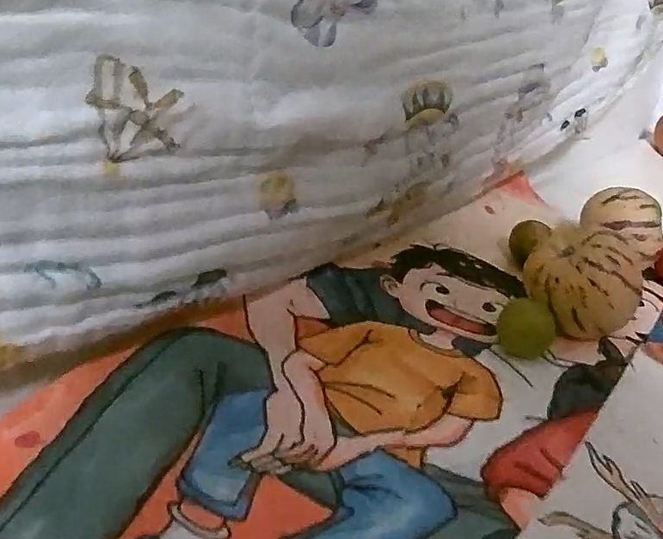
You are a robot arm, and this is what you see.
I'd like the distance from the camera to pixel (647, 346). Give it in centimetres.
27.1 cm
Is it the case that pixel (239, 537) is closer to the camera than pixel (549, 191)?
yes
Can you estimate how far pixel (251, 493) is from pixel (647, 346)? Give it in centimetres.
19.8 cm
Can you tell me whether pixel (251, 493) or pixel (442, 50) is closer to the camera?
pixel (251, 493)
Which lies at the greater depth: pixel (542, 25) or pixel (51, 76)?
pixel (542, 25)
